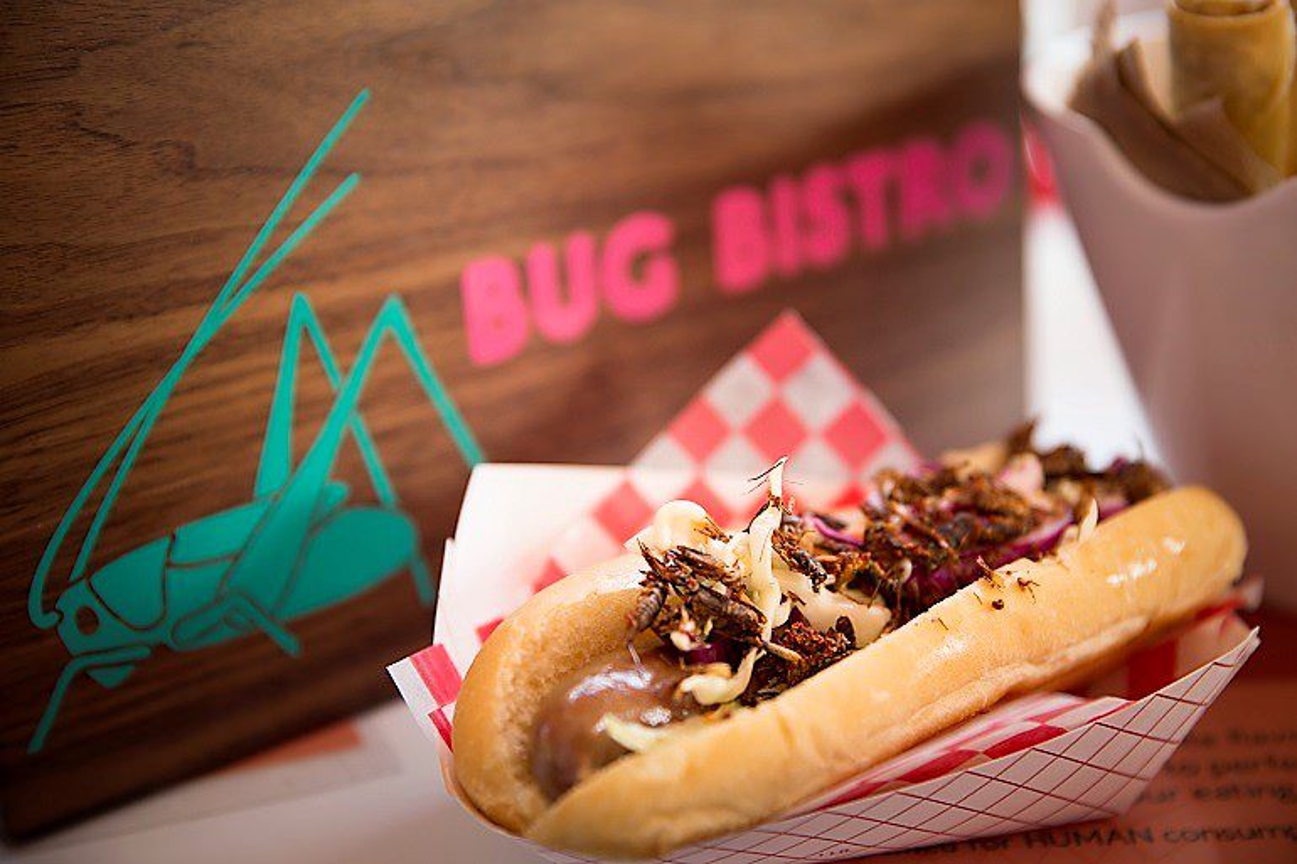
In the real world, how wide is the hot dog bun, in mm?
~50 mm
